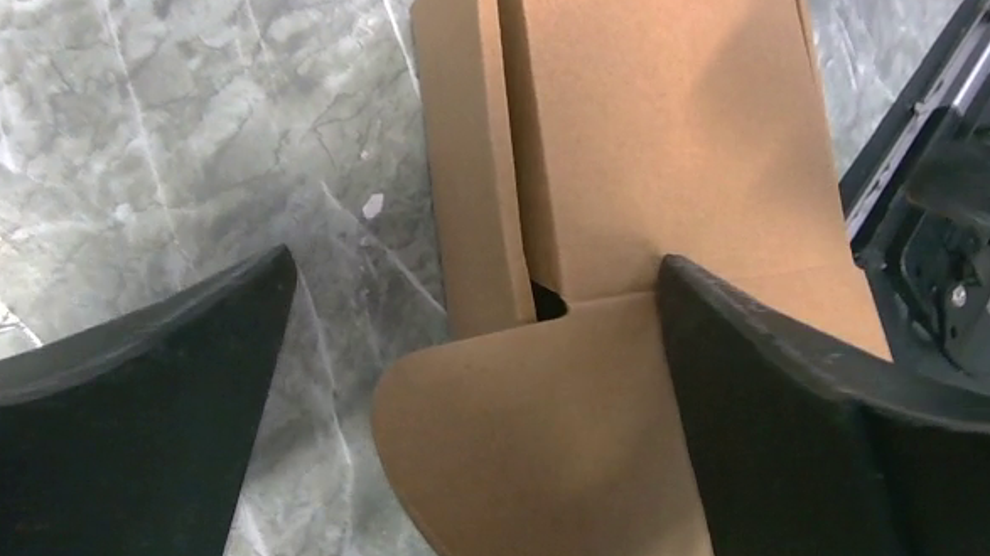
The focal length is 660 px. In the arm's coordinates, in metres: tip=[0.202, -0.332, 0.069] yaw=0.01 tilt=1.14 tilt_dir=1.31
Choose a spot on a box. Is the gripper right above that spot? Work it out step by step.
Box: pixel (623, 98)
Where the gripper would land: (387, 275)
Gap right in the image ≈ 0.032 m
Gap up in the image ≈ 0.041 m
Image right, in the arm's axes = (cos(yaw), sin(yaw)) = (cos(0.01), sin(0.01)) = (1.000, 0.010)
Image up, in the arm's axes = (-sin(yaw), cos(yaw)) = (-0.010, 1.000)
Move = gap right * image right + gap up * image up = 0.032 * (1.000, 0.010) + 0.041 * (-0.010, 1.000) = (0.032, 0.041) m
New position = tip + move = (0.202, -0.332) + (0.032, 0.041) = (0.234, -0.291) m
Length of the move = sqrt(0.032^2 + 0.041^2) = 0.052 m
Lined up (within 0.02 m)? 0.052 >= 0.02, so no
